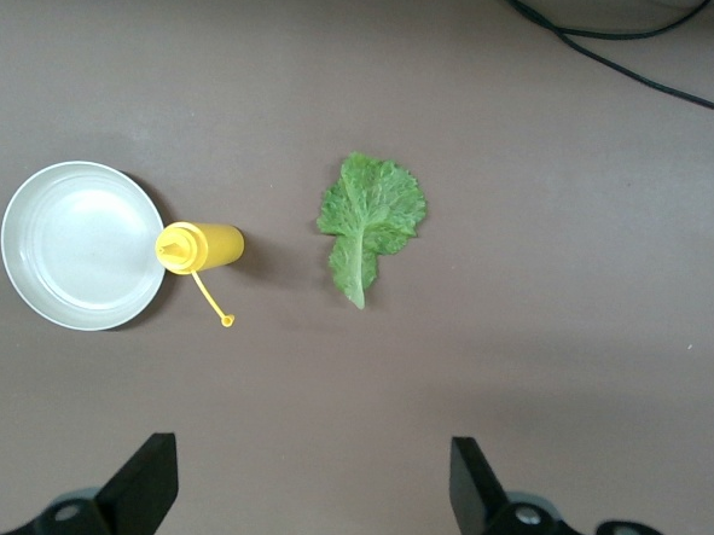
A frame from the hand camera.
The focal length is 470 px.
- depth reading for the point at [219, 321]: 56.9 cm
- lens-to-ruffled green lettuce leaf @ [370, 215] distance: 53.4 cm
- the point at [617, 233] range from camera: 55.0 cm
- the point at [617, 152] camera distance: 54.2 cm
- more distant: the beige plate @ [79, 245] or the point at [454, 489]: The beige plate @ [79, 245]
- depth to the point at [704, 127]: 53.8 cm
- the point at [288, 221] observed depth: 55.8 cm
